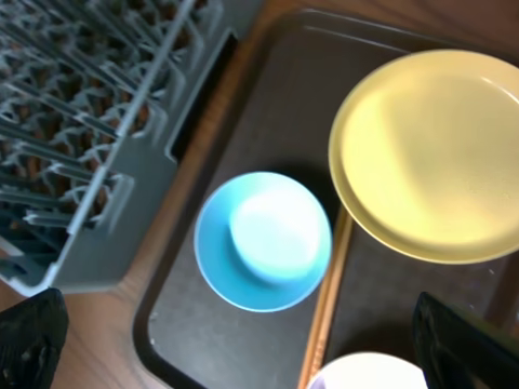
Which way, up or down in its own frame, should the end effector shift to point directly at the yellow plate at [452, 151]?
Down.
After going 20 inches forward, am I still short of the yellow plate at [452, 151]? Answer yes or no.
No.
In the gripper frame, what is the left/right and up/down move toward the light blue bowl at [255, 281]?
0.7 inches to the right / 5.8 inches down.
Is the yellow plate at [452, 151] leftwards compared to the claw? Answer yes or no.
No.
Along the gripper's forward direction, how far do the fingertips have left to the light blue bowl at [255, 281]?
7.9 inches.
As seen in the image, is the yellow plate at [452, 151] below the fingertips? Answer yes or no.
No.
